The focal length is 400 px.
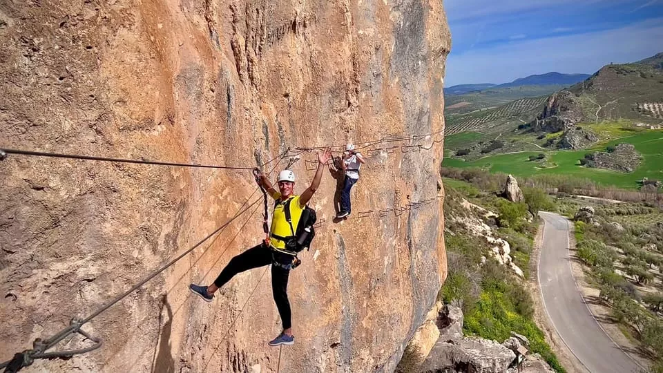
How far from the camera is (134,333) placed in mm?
4672

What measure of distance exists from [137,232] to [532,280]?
92.0 feet

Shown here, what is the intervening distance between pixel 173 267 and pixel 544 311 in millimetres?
23396

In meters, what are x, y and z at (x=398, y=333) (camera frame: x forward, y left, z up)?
(9.06, -1.51, -3.30)

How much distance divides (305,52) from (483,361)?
39.5 ft

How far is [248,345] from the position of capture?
6414 millimetres

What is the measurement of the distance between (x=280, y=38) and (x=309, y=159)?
6.80ft

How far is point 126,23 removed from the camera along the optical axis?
426 cm

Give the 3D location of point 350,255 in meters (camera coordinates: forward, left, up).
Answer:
(7.77, -0.37, -1.34)

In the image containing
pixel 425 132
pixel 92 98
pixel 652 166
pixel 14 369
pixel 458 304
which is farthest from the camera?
pixel 652 166

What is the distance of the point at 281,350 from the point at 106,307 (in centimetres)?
426

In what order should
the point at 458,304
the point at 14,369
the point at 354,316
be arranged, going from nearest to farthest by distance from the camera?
the point at 14,369, the point at 354,316, the point at 458,304

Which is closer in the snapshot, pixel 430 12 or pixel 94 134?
pixel 94 134

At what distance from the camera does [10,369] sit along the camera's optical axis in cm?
347

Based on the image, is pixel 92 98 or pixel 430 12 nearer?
pixel 92 98

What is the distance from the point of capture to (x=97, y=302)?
431 centimetres

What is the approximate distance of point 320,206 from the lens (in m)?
7.20

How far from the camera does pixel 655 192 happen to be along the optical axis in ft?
197

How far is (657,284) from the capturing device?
28.7 m

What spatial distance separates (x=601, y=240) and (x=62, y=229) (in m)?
43.7

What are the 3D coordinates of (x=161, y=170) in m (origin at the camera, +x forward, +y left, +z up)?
(4.66, 1.97, 0.18)

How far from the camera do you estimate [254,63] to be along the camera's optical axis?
6461mm
